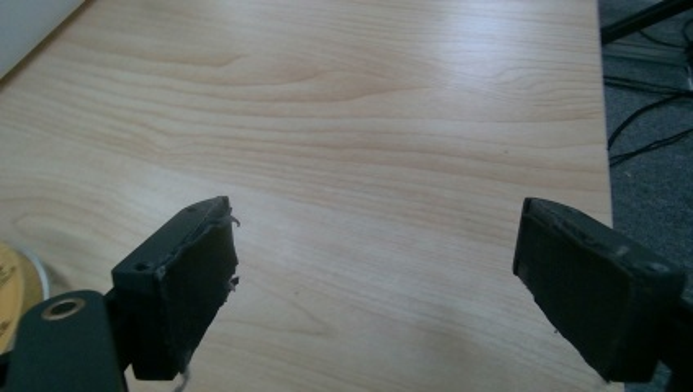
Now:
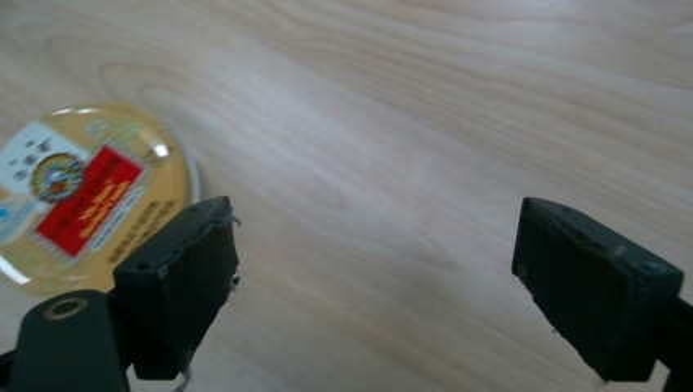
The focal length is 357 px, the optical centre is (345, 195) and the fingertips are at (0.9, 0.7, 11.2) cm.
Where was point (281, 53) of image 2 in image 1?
[154, 163]
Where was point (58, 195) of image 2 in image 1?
out of view
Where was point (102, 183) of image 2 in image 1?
out of view
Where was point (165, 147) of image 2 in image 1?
[8, 268]
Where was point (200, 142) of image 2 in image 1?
[68, 258]
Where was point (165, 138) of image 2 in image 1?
[9, 259]
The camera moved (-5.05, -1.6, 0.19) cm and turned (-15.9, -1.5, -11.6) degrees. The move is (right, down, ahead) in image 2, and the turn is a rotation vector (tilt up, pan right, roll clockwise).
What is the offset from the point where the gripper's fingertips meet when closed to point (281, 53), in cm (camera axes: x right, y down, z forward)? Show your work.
In image 1: (154, 163)
Lens distortion: small
Corrected for the turn = (154, 163) rotated by (15.9, 1.5, 11.6) degrees = (172, 19)
Disparity in x = 172 − 281 = -109 px
Pixels from centre = 172 − 345 = -173 px
Depth = (focal length × move right − pixels from centre × move ahead) ÷ disparity = (357 × (-5.05) − (-173) × 0.19) ÷ (-109) = (-1802.85 − (-32.87)) ÷ (-109) = -1769.98 ÷ (-109) = 16.2 cm
Right of the camera = (x − centre x) × depth ÷ focal length = (281 − 345) × 16.2 ÷ 357 = -2.9 cm
Down from the camera = (y − centre y) × depth ÷ focal length = (53 − 195) × 16.2 ÷ 357 = -6.4 cm
Offset = (right, down, depth) − fingertips = (-2.9, -6.4, 16.2) − (0.9, 0.7, 11.2) = (-3.8, -7.1, 5.0) cm
Would closing now pinch that exact spot? no
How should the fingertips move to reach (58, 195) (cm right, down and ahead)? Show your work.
In image 1: out of view, so can't triangulate
Depth by eye ≈ 11.8 cm
Right of the camera = (x − centre x) × depth ÷ focal length = (58 − 345) × 11.8 ÷ 357 = -9.5 cm
Down from the camera = (y − centre y) × depth ÷ focal length = (195 − 195) × 11.8 ÷ 357 = 0.0 cm
Offset = (right, down, depth) − fingertips = (-9.5, 0.0, 11.8) − (0.9, 0.7, 11.2) = (-10.4, -0.7, 0.6) cm
Would closing now pinch that exact spot? no
